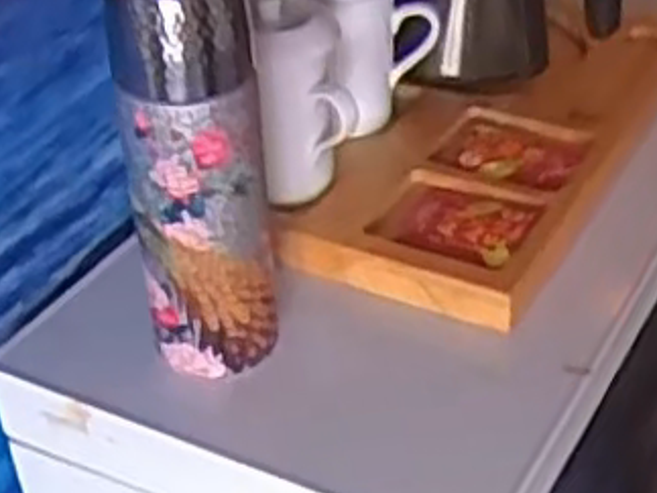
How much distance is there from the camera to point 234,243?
628mm

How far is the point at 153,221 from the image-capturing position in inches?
24.52

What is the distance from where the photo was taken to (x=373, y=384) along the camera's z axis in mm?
762

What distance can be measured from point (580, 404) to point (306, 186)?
0.213 metres

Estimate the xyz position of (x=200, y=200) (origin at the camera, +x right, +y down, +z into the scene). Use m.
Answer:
(-0.060, -0.021, 0.611)

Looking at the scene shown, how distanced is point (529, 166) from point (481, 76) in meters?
0.117

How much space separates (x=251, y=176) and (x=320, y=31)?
0.127 meters

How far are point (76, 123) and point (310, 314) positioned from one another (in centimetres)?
17.2

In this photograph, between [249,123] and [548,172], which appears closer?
[249,123]

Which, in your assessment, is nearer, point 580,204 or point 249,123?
point 249,123

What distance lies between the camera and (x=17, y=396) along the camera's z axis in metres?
0.685

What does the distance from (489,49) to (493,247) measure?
0.667 ft

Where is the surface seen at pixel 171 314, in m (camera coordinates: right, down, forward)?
(-0.080, 0.036, 0.657)

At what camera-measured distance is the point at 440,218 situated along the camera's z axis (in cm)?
74.2

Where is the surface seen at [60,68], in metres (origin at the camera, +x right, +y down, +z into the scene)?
(-0.145, -0.096, 0.710)

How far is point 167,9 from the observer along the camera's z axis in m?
0.554

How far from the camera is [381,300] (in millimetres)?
731

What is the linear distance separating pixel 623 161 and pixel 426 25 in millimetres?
153

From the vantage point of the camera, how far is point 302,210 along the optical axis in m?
0.761

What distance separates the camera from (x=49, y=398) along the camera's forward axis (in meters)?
0.676
